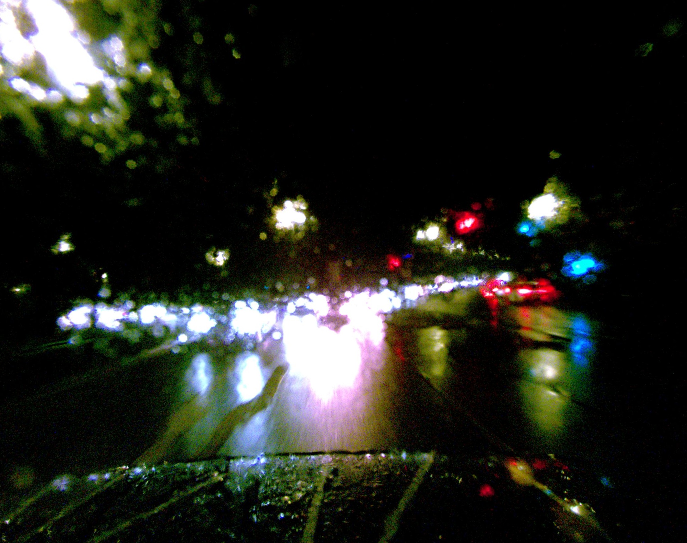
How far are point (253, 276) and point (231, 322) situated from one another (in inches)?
2253

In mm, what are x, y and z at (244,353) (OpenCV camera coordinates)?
(-2817, 2321, 8643)

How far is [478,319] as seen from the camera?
1231 cm

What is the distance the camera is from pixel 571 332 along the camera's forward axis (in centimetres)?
1055

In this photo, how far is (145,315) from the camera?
92.3ft

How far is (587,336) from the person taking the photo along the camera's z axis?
9827 mm

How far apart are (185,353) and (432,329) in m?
8.81

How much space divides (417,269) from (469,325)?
3083cm

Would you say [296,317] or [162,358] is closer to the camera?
[162,358]

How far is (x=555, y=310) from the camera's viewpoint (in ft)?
69.0

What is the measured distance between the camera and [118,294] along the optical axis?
234 feet

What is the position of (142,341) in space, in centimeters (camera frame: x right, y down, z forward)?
(-690, 240, 1033)

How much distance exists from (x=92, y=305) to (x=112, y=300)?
1465cm

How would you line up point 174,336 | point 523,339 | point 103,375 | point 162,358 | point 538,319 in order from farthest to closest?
point 538,319, point 174,336, point 523,339, point 162,358, point 103,375

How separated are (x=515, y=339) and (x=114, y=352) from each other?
11.4 m

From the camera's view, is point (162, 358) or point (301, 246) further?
point (301, 246)

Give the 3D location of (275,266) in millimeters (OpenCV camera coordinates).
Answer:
(-13126, -960, 59489)

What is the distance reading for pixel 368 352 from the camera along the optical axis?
8.49m

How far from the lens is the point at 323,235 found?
78.1 meters

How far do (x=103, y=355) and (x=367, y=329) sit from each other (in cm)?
892

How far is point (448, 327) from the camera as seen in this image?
12161 mm

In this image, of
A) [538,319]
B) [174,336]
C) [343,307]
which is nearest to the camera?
[174,336]
